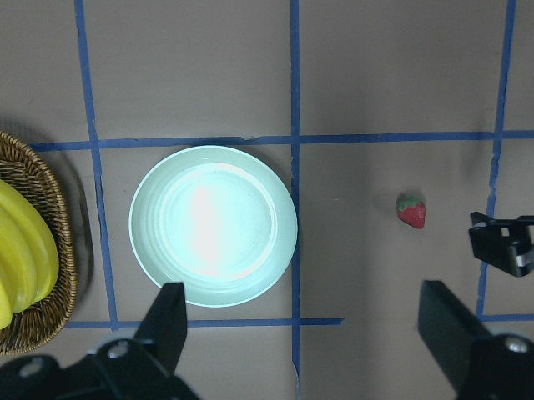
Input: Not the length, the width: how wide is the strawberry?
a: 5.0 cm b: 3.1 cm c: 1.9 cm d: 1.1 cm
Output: b: 3.1 cm
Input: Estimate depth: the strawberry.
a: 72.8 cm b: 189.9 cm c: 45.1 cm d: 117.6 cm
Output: c: 45.1 cm
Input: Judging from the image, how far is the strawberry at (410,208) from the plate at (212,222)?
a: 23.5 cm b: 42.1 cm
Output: a: 23.5 cm
